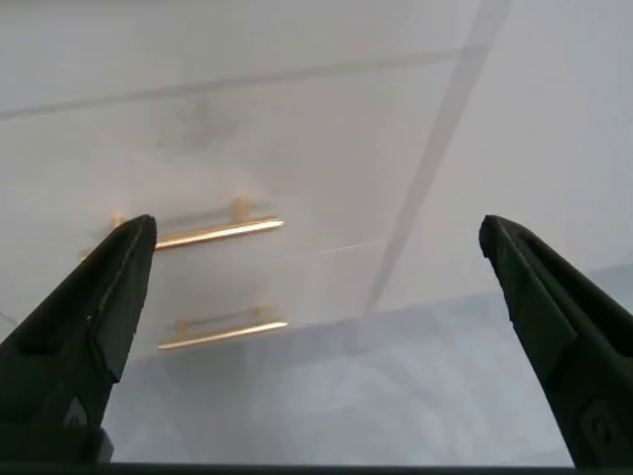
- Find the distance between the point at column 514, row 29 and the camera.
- 29 centimetres, roughly.
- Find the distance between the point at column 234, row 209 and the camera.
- 36 centimetres, roughly.
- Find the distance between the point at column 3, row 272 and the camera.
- 35 centimetres, roughly.
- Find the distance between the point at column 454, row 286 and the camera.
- 70 centimetres, roughly.
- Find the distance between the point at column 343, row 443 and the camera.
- 69 centimetres, roughly.
